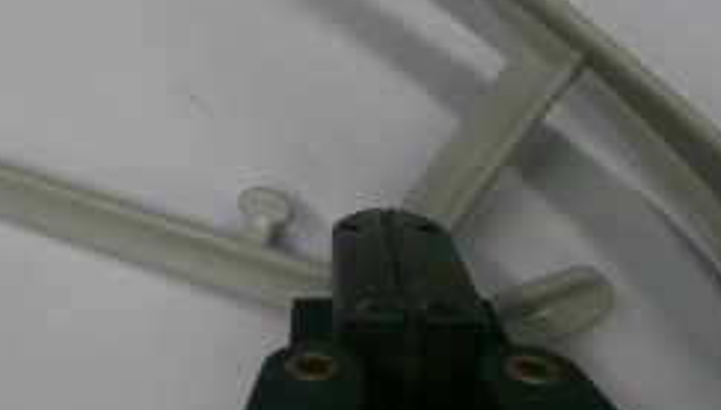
Quick one: depth of the spot at (372, 60)? Round it.
That's 5 inches.
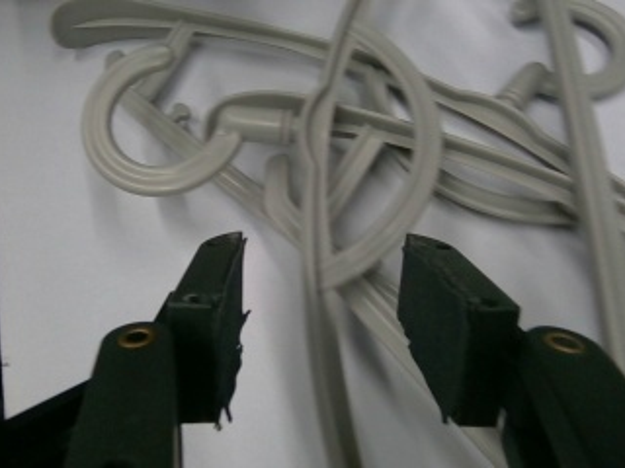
Quick one: depth of the spot at (260, 326)? Round it.
That's 6 inches.
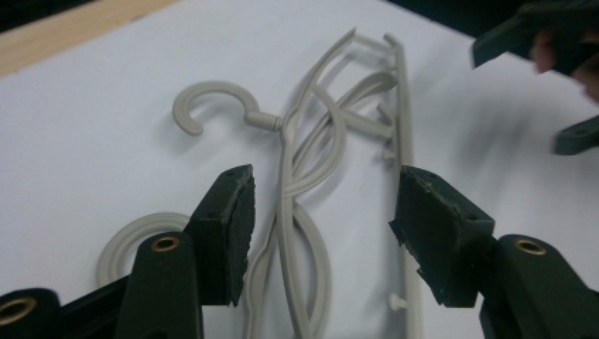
Quick one: depth of the spot at (356, 312)? Round it.
That's 7 inches.
